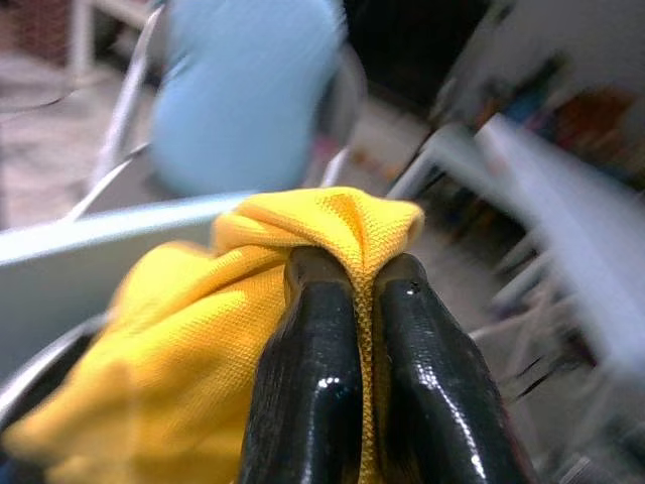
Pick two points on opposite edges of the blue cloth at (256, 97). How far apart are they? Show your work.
Actual size: about 30.6 cm
Endpoints: (158, 97), (321, 97)
Size in pixels = 321 - 158 = 163 px
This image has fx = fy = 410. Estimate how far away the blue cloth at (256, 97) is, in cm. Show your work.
Distance from the camera = focal length * actual size / size in pixels = 410 * 30.6 / 163 = 77.0 cm
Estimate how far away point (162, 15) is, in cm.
72.2
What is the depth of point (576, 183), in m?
0.906
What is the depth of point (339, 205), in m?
0.091
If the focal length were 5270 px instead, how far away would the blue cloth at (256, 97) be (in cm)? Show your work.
Distance from the camera = focal length * actual size / size in pixels = 5270 * 30.6 / 163 = 989.3 cm
